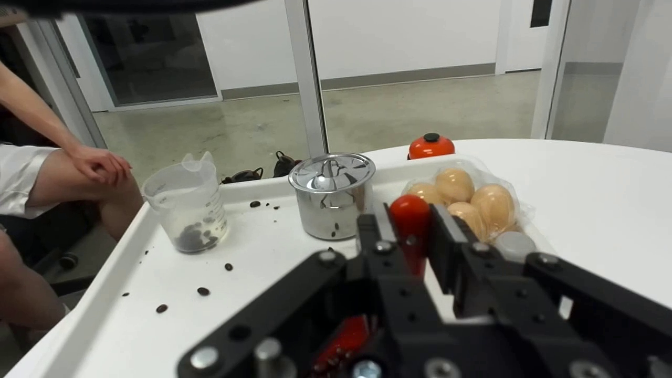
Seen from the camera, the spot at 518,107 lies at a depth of 257.7 centimetres.
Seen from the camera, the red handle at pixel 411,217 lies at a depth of 16.0 centimetres.
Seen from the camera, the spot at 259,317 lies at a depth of 9.5 centimetres.
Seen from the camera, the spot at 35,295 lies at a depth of 91.6 centimetres.
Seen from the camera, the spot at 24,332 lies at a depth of 112.9 centimetres.
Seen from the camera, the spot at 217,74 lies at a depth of 317.1 centimetres.
